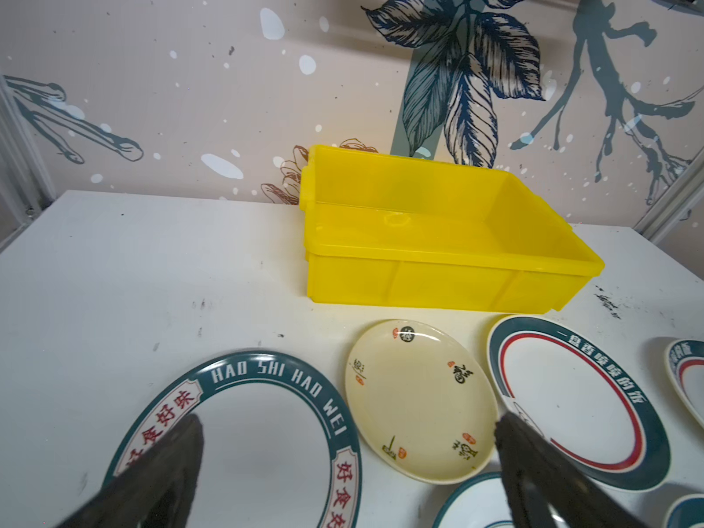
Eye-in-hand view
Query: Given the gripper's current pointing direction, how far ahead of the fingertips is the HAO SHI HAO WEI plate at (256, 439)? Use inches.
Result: 3.8 in from the fingertips.
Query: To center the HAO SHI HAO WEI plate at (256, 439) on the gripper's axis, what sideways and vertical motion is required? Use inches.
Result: To center the HAO SHI HAO WEI plate at (256, 439) on the tool axis, the gripper moves 2.9 in to the left and 5.8 in down.
